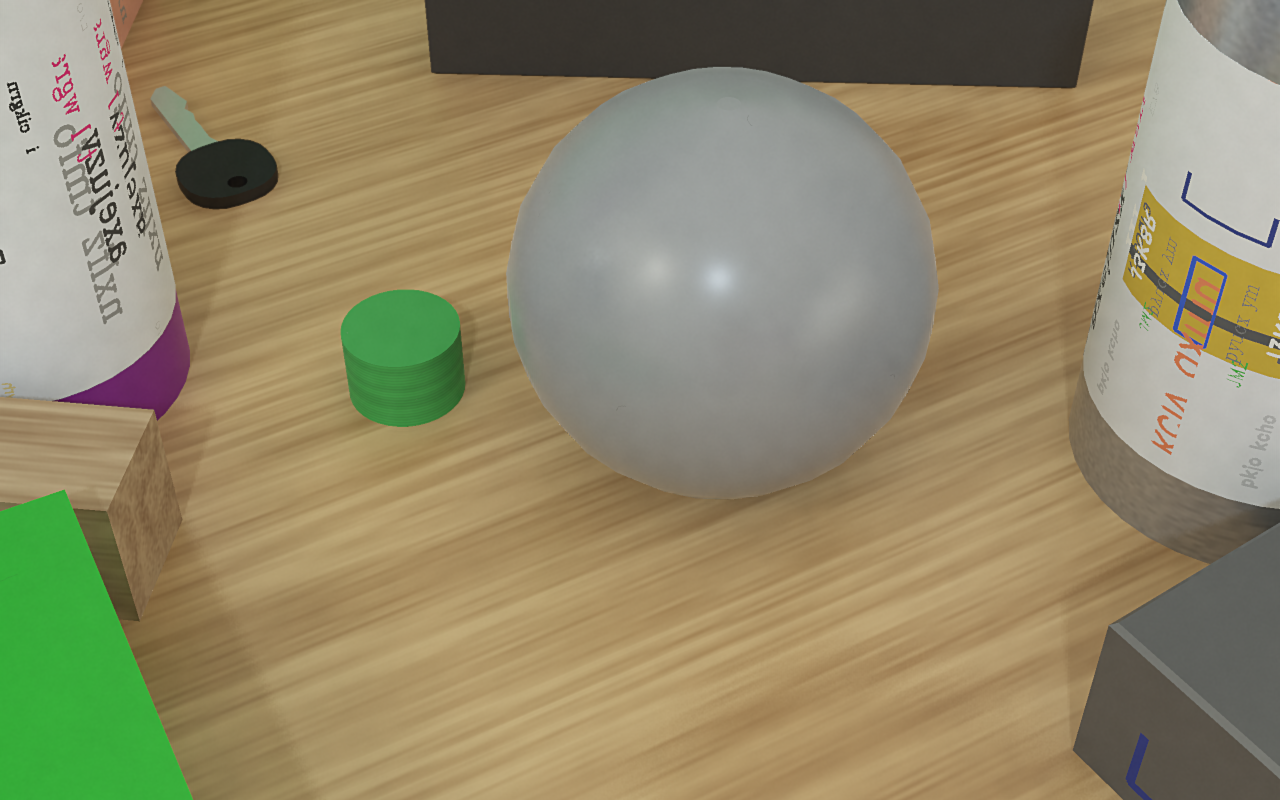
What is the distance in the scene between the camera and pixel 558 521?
28.7cm

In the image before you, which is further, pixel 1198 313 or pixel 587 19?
pixel 587 19

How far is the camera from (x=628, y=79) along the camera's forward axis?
383 mm

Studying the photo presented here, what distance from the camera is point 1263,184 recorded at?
0.772 ft

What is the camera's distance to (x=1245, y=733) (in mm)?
220

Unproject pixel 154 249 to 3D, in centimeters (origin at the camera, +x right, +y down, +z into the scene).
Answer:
(-8.1, -2.5, 29.1)

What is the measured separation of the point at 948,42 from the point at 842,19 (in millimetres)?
24

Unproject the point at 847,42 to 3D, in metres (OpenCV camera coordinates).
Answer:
(0.044, -0.077, 0.375)

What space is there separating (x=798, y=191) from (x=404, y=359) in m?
0.081

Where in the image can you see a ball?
(722, 283)

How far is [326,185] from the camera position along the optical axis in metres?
0.355

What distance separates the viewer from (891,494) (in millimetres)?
292

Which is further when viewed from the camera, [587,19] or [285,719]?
[587,19]

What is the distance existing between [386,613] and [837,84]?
0.171 meters

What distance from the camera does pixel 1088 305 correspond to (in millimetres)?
328

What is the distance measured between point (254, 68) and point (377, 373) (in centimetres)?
12.2

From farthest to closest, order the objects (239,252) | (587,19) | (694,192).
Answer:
(587,19) > (239,252) > (694,192)

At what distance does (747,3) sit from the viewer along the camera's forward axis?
0.369 metres
